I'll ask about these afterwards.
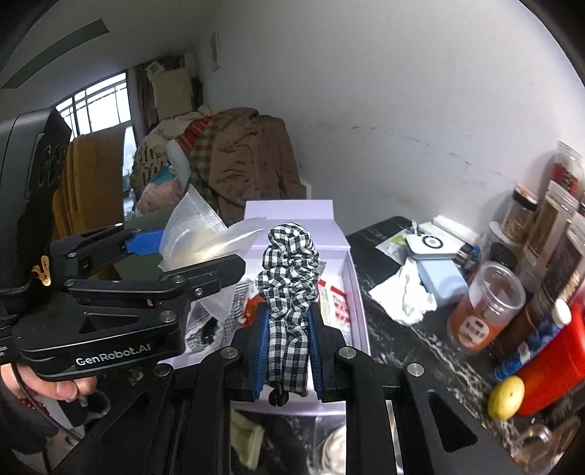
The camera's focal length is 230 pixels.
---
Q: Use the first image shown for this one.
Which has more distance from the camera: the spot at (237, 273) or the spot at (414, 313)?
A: The spot at (414, 313).
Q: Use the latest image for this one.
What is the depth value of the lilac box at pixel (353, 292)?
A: 11.1 inches, roughly.
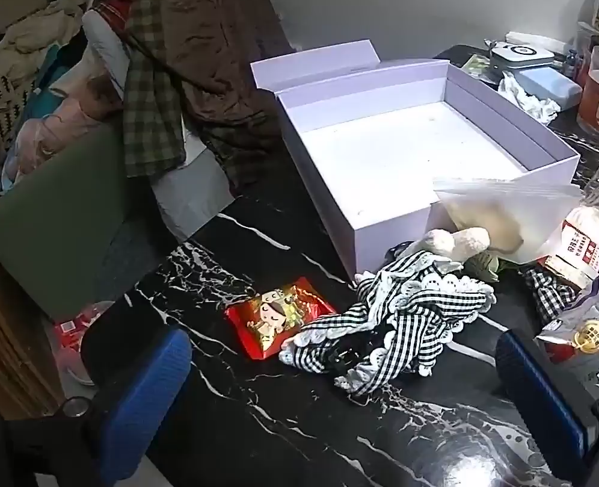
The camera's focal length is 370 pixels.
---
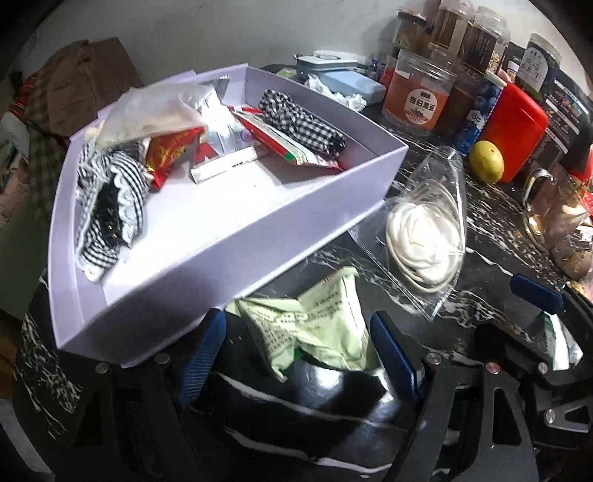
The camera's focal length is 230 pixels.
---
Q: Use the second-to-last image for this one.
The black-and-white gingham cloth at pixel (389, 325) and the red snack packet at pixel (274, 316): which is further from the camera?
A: The red snack packet.
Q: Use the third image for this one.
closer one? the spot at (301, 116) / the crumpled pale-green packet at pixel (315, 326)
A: Looks like the crumpled pale-green packet at pixel (315, 326).
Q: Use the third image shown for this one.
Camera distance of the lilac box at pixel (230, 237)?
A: 3.2 inches, roughly.
